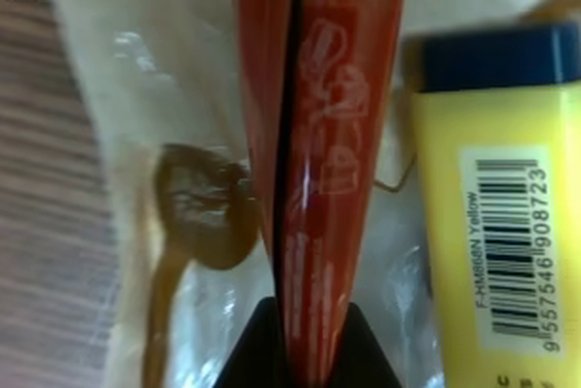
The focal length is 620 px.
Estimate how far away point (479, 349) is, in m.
0.09
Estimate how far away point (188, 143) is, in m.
0.12
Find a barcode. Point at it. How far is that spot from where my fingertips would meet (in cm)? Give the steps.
Where the fingertips would meet: at (315, 334), depth ~ 9.5 cm
Barcode: at (506, 174), depth ~ 8.3 cm
Forward = object depth - fingertip depth = 8.3 - 9.5 = -1.2 cm
Right of the fingertips ~ 2.6 cm
Down from the fingertips ~ -2.6 cm
Distance = sqrt(forward**2 + right**2 + down**2) = sqrt((-1.2)**2 + 2.6**2 + (-2.6)**2) = 3.9 cm
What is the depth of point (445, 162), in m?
0.09
